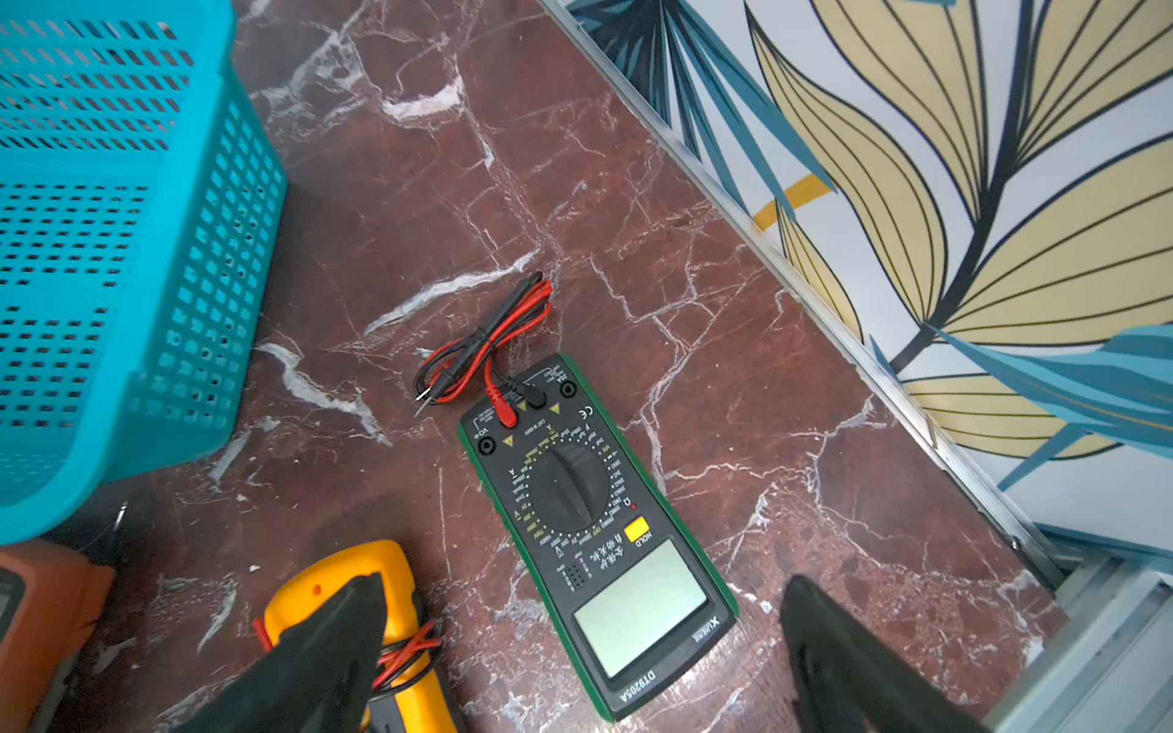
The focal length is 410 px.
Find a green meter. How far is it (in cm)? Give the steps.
Position in the image: (641, 606)
Endpoints: (530, 573), (657, 489)
Apparent size = √((657 - 530)² + (573 - 489)²) = 152 px
Actual size ≈ 8.1 cm
Depth = focal length × actual size / apparent size = 410 × 8.1 / 152 = 21.8 cm
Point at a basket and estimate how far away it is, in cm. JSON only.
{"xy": [144, 179], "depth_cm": 30.8}
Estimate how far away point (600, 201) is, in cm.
30.6
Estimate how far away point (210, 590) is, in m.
0.243
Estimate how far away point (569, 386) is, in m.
0.246
